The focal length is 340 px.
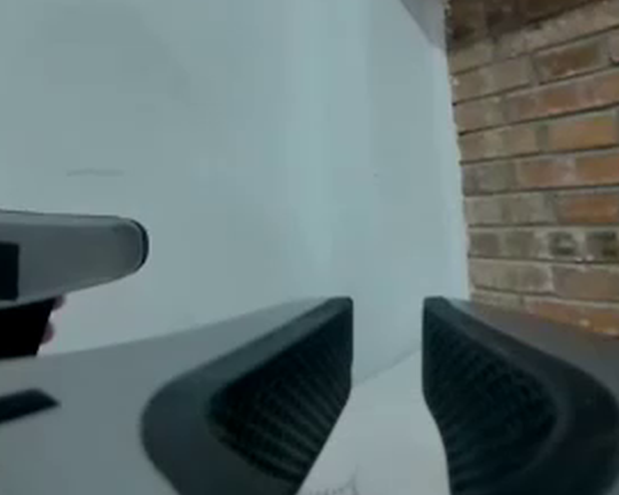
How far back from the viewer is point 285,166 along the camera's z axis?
60.1 cm

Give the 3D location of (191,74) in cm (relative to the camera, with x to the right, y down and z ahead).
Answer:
(-19.7, -25.8, 49.9)

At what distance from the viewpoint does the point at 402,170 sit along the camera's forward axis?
546mm

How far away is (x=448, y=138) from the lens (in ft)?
1.93

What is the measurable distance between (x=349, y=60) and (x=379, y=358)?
0.49 m

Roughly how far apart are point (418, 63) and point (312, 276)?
43.7 centimetres

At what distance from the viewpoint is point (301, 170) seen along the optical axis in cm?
61.6

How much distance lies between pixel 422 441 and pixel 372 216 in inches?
12.20

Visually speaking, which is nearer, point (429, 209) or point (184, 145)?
point (184, 145)

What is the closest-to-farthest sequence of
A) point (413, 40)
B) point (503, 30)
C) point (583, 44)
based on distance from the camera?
point (583, 44)
point (503, 30)
point (413, 40)

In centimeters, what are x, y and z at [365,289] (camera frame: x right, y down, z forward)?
(8.4, 6.7, 54.7)

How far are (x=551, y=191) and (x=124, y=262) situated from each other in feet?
1.84

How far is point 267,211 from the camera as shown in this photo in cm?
59.4

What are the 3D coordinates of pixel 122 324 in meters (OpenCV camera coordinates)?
(-0.264, 0.118, 0.503)

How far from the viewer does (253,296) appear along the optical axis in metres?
0.60

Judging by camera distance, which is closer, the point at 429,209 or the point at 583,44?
the point at 583,44

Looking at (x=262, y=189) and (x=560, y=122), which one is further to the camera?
(x=262, y=189)

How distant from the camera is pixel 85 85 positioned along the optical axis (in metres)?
0.43

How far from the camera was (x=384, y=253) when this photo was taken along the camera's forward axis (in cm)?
54.6

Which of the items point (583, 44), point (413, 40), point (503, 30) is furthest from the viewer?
point (413, 40)

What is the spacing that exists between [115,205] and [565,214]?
2.179 feet

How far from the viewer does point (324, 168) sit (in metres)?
0.62

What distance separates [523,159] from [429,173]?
0.544 feet
